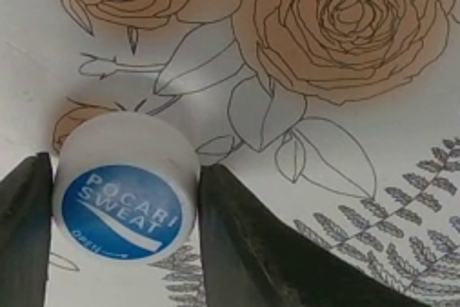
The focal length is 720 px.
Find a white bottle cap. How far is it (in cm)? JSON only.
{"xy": [126, 175], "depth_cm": 13.7}
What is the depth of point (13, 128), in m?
0.153
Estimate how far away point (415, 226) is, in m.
0.156
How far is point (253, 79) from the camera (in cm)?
14.2
